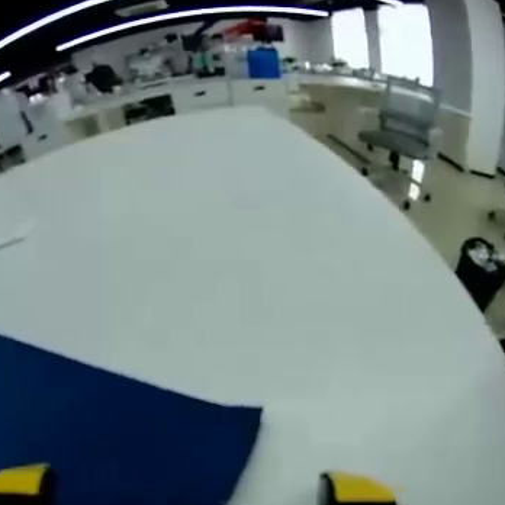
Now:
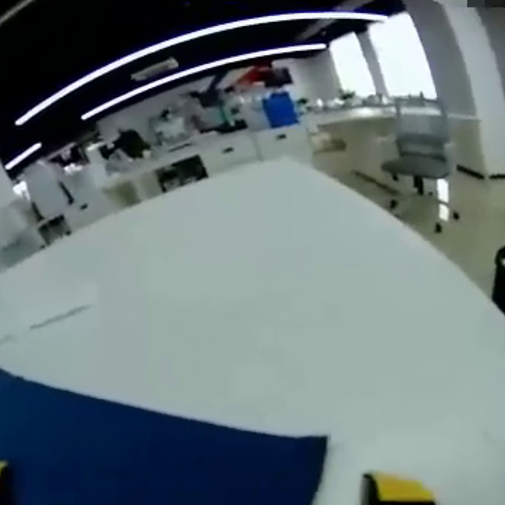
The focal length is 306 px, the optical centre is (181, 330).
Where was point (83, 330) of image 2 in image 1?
[17, 264]
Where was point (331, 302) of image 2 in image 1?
[286, 256]
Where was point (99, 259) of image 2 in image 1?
[46, 189]
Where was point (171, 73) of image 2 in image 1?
[159, 13]
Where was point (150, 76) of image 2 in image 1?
[135, 14]
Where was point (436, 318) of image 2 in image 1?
[401, 294]
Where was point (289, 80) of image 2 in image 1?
[280, 38]
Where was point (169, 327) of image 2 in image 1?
[104, 265]
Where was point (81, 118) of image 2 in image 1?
[56, 49]
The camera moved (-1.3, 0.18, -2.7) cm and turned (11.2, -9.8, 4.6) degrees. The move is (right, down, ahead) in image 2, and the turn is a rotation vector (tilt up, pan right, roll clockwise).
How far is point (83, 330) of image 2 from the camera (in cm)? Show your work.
In image 1: (17, 264)
Lens distortion: too large to triangulate
Depth by eye: about 39.4 cm
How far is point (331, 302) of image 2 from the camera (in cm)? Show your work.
In image 1: (286, 256)
Lens distortion: too large to triangulate
Depth by eye: about 25.2 cm
